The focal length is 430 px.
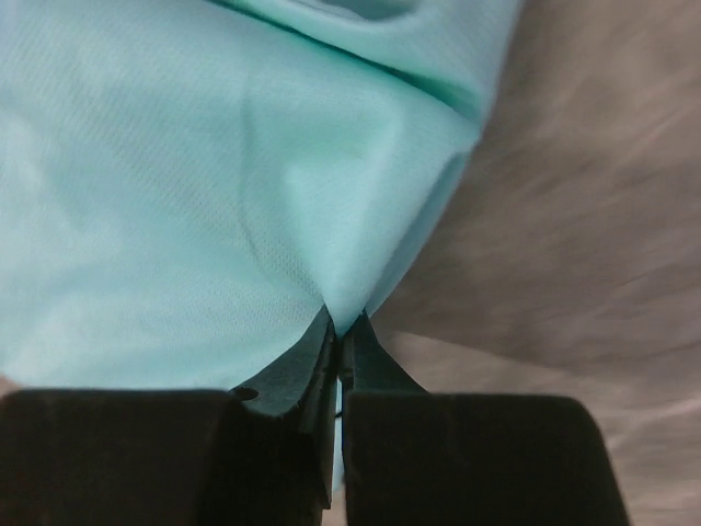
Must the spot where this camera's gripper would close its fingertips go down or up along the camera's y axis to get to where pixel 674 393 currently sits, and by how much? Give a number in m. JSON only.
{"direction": "down", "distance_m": 0.022}

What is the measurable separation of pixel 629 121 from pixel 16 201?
0.206 m

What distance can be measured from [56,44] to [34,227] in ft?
0.249

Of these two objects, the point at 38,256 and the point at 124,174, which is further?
the point at 38,256

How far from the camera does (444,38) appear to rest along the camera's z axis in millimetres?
95

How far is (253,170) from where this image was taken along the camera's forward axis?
0.129 metres

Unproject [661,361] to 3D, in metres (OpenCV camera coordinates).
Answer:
(0.089, 0.029, 0.125)

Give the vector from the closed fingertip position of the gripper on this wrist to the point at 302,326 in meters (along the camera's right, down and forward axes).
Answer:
(-0.015, 0.005, 0.003)

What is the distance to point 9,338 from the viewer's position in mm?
214

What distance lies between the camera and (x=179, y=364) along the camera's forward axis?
0.603 feet

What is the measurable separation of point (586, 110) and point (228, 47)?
0.091 metres

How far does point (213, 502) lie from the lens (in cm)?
3.2

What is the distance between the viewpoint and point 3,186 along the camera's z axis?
6.41 inches

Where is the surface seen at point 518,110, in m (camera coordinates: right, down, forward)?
(0.040, -0.038, 0.107)

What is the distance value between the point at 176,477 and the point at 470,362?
12.9cm

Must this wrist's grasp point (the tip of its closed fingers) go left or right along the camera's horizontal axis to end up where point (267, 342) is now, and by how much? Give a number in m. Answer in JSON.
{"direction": "left", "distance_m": 0.029}

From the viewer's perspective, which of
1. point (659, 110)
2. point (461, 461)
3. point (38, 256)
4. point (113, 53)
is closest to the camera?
point (461, 461)

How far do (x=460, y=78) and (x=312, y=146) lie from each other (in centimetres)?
4.3

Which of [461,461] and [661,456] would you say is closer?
[461,461]

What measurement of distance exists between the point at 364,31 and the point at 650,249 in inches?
3.60

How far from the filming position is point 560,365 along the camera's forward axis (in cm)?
13.6

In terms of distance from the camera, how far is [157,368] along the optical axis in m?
0.190

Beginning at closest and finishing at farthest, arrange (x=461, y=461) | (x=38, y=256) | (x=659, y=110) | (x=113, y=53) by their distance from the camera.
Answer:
(x=461, y=461) < (x=659, y=110) < (x=113, y=53) < (x=38, y=256)

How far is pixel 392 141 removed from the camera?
0.345 feet

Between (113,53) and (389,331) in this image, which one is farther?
(389,331)

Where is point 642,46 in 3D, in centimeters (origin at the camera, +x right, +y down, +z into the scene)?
(6.2, -4.7, 9.3)

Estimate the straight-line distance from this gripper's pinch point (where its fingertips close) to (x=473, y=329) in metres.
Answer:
0.044
